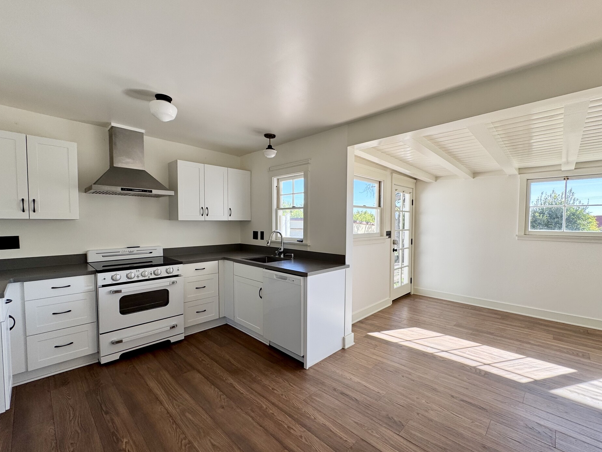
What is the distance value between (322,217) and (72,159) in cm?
272

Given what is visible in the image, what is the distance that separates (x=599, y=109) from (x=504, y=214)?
8.17 ft

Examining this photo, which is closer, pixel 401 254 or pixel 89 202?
pixel 89 202

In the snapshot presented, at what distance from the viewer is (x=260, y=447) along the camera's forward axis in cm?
161

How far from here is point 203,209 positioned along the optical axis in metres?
3.72

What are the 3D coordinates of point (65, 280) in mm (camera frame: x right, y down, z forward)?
(-2205, 524, 2504)

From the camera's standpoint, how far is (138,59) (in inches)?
72.3

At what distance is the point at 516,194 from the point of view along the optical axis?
414 cm

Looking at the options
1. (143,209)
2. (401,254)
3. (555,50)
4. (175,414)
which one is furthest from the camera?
(401,254)

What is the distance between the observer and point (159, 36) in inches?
63.3

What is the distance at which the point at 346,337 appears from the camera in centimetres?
293

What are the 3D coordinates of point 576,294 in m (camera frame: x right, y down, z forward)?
(4.12, 1.02, 3.58)

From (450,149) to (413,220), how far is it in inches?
85.1

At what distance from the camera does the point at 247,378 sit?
236 centimetres

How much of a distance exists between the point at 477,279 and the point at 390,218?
2.01 meters

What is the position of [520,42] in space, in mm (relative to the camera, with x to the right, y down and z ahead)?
(1327, -1101, 1510)

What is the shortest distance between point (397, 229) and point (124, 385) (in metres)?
4.39

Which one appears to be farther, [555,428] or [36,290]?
[36,290]

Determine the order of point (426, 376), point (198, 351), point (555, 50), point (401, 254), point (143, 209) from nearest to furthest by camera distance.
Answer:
point (555, 50), point (426, 376), point (198, 351), point (143, 209), point (401, 254)

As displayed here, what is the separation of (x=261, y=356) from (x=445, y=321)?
9.06 feet

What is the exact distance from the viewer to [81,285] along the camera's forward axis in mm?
2573

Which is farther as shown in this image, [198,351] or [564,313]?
[564,313]

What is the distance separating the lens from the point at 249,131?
3.23 m
